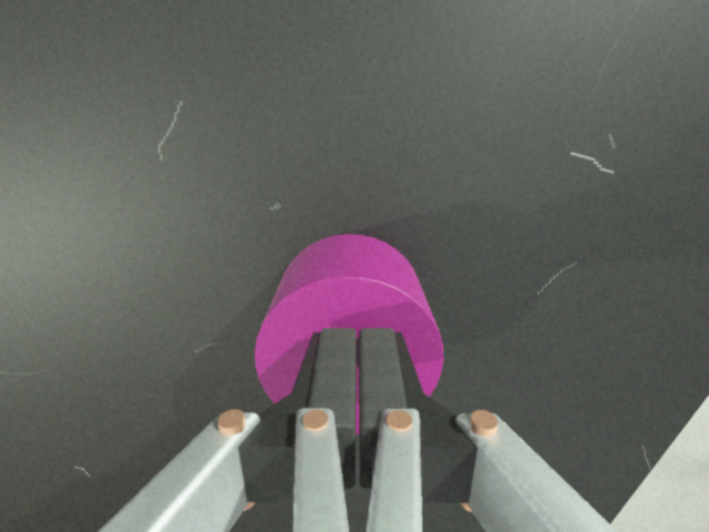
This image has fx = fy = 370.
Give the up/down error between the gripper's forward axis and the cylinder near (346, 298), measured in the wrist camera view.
1.5 centimetres up.
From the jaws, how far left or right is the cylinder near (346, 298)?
0.3 centimetres left.
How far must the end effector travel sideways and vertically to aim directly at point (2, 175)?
12.0 centimetres left, then 4.1 centimetres up.
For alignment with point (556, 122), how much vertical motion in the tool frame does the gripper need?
5.8 centimetres up.
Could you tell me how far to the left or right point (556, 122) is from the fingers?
6.4 centimetres right.
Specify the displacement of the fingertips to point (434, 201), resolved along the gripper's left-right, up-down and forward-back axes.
2.7 centimetres right, then 3.3 centimetres up, then 4.3 centimetres forward.
